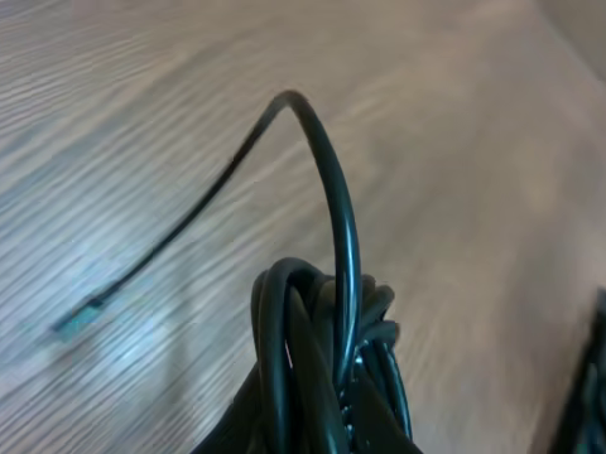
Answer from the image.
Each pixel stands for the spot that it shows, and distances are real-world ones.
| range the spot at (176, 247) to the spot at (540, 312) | 14.8 in |
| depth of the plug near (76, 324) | 10.0 in |
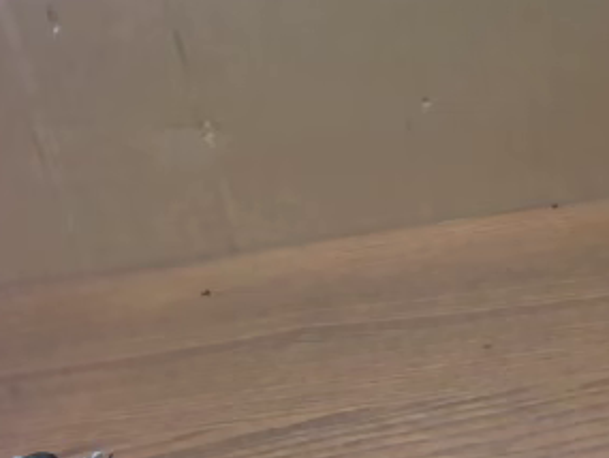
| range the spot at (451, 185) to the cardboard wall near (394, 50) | 5.0 in |
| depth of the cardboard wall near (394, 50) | 22.5 in |
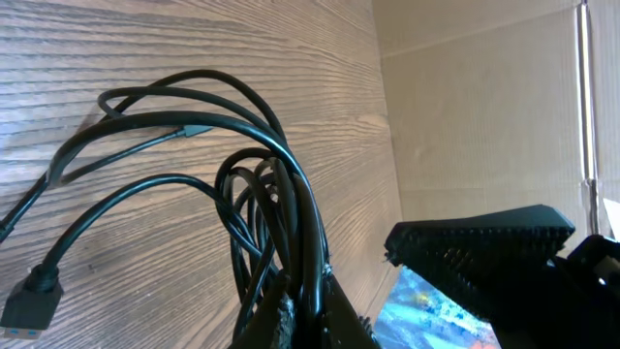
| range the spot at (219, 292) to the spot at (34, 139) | 7.5 in |
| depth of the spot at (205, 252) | 11.3 in |
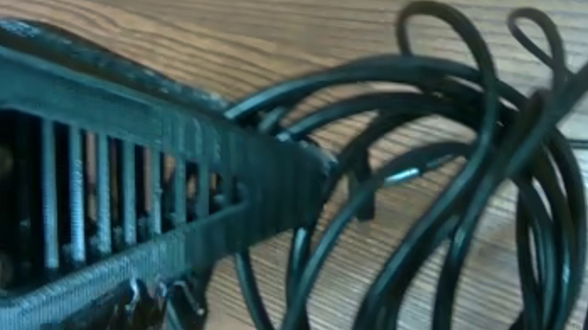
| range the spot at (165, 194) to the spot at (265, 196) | 0.8 in |
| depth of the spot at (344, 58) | 12.8 in |
